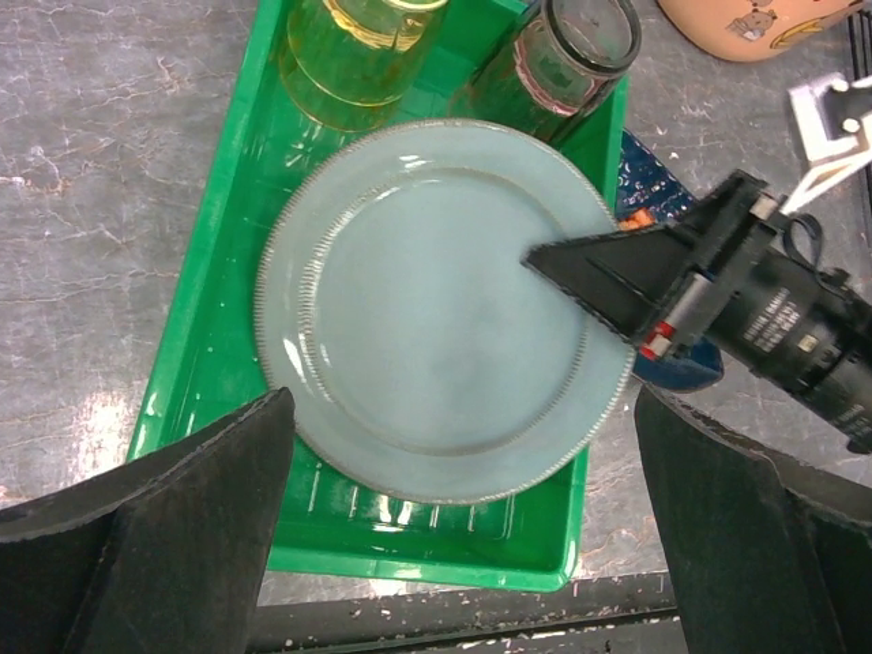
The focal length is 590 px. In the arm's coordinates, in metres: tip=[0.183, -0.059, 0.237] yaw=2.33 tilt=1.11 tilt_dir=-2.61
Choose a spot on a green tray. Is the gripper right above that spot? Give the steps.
Green tray: at (322, 538)
Where the gripper would land: (328, 423)
Offset right in the image ≈ 0.002 m
Offset up in the image ≈ -0.061 m
Image right, in the arm's axes = (cos(yaw), sin(yaw)) = (cos(2.33), sin(2.33)) = (-0.688, 0.725)
Image up, in the arm's axes = (-sin(yaw), cos(yaw)) = (-0.725, -0.688)
Move = offset right × image right + offset up × image up = 0.002 × (-0.688, 0.725) + (-0.061) × (-0.725, -0.688) = (0.043, 0.043) m
New position = tip + move = (0.183, -0.059) + (0.043, 0.043) = (0.226, -0.016) m
Distance to move = √(0.043² + 0.043²) = 0.061 m
Lined up (within 0.02 m)? 0.061 ≥ 0.02, so no
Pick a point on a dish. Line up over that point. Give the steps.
Dish: at (454, 374)
Where the gripper would land: (328, 423)
Offset right in the image ≈ 0.066 m
Offset up in the image ≈ 0.027 m
Image right, in the arm's axes = (cos(yaw), sin(yaw)) = (cos(2.33), sin(2.33)) = (-0.688, 0.725)
Image up, in the arm's axes = (-sin(yaw), cos(yaw)) = (-0.725, -0.688)
Move = offset right × image right + offset up × image up = 0.066 × (-0.688, 0.725) + 0.027 × (-0.725, -0.688) = (-0.065, 0.029) m
New position = tip + move = (0.183, -0.059) + (-0.065, 0.029) = (0.118, -0.030) m
Distance to move = √((-0.065)² + 0.029²) = 0.071 m
Lined up before the move (within 0.02 m)? 0.071 ≥ 0.02, so no
